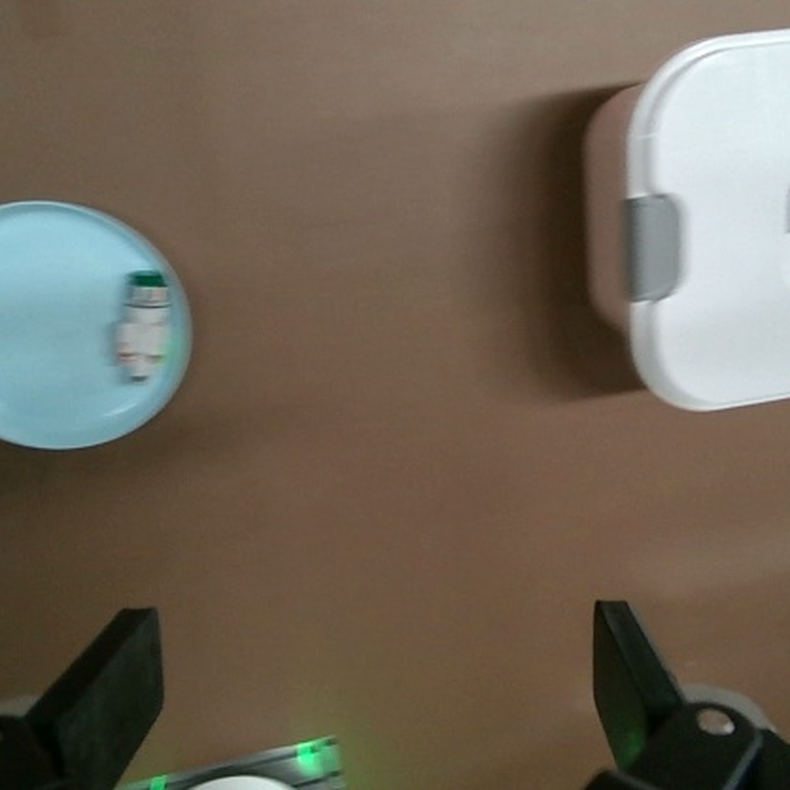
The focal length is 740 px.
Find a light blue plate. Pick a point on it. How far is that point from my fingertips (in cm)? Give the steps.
Where the fingertips would meet: pixel (381, 621), depth ≈ 16.4 cm
Light blue plate: pixel (16, 297), depth ≈ 52.4 cm
Forward = object depth − fingertip depth = 52.4 − 16.4 = 36.0 cm
Right of the fingertips ≈ -28.6 cm
Down from the fingertips ≈ -9.6 cm
Straight-line distance = √(forward² + right² + down²) = √(36.0² + (-28.6)² + (-9.6)²) = 47.0 cm
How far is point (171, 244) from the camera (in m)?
0.539
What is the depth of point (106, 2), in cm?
49.0
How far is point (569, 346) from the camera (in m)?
0.624
